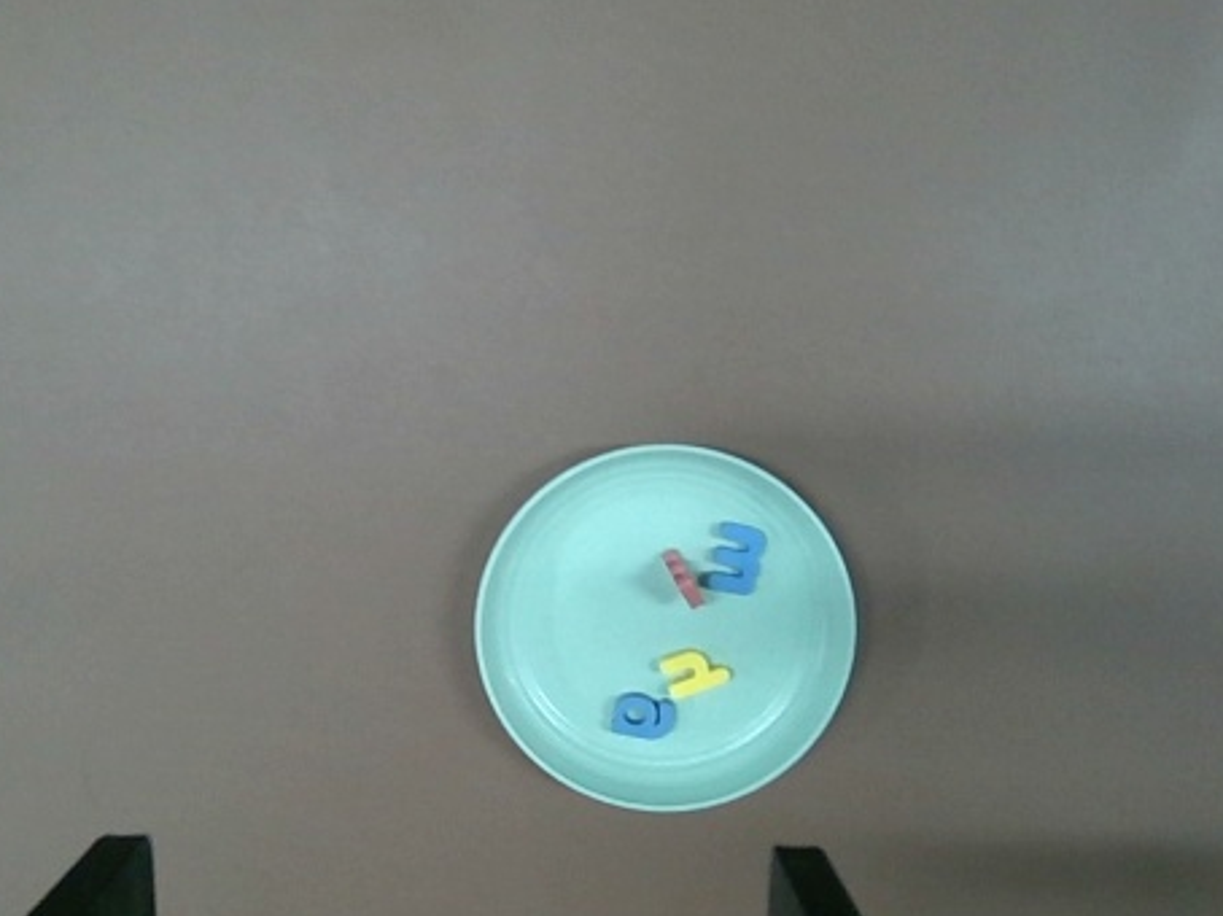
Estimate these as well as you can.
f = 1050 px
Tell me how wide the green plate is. around 7.9 inches
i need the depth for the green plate around 22.7 inches
